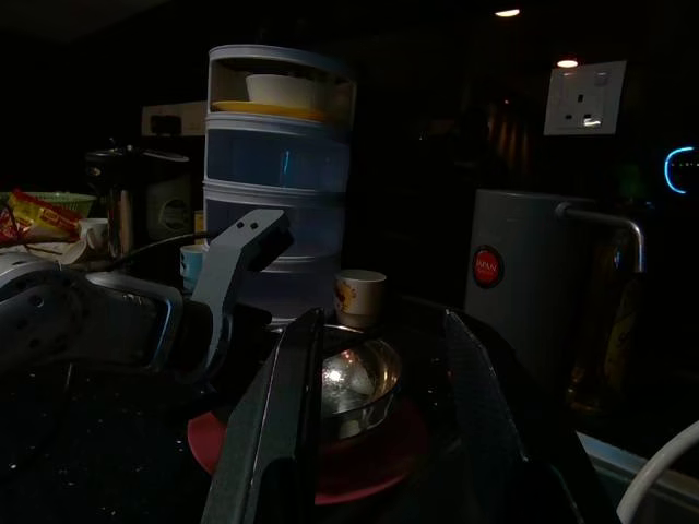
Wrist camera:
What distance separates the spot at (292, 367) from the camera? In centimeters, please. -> I'd say 8.4 centimetres.
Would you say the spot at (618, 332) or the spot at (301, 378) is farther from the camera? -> That would be the spot at (618, 332).
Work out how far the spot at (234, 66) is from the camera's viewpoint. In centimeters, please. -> It's about 60.9 centimetres away.
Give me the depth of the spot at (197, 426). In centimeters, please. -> About 38.8 centimetres.
